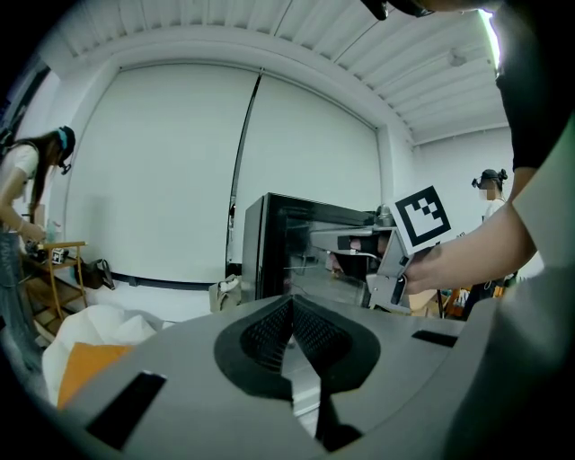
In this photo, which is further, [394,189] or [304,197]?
[394,189]

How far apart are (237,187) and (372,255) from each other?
1047 millimetres

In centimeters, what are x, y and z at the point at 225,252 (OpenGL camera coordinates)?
(-48.1, -18.1, -97.2)

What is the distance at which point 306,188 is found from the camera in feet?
3.958

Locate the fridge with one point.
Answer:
(288, 242)

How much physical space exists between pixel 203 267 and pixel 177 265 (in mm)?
200

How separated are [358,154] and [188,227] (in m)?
1.905

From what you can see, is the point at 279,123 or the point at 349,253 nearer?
the point at 349,253

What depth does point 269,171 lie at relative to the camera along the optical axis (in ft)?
3.560

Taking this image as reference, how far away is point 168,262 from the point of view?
0.795m

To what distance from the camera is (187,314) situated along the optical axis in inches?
27.91

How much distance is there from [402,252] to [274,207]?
21.6cm

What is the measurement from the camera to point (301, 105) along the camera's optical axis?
3.759 feet

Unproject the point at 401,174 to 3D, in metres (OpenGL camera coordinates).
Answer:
(1.595, 0.772, -1.514)

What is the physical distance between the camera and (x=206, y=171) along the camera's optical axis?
0.872m

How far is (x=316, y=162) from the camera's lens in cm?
123.2

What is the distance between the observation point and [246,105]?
931mm

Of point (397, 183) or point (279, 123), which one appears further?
point (397, 183)
